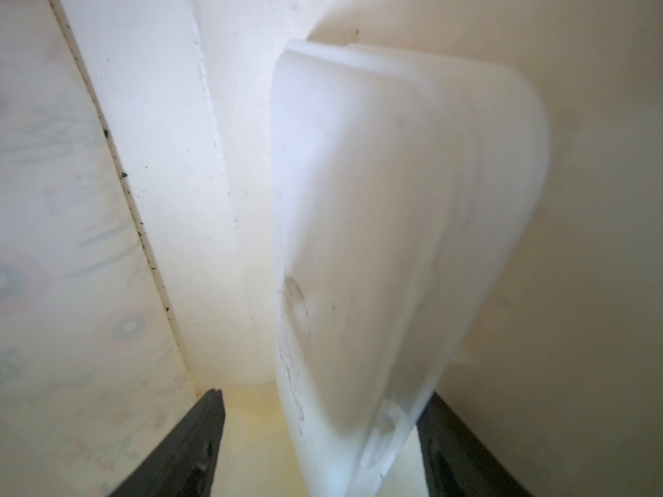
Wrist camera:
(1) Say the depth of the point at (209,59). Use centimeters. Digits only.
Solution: 11.1
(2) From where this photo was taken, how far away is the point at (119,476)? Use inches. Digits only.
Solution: 6.8
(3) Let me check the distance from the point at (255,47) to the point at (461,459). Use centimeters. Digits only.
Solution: 13.7
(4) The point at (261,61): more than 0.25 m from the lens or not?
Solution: no
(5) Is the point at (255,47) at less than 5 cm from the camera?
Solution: no
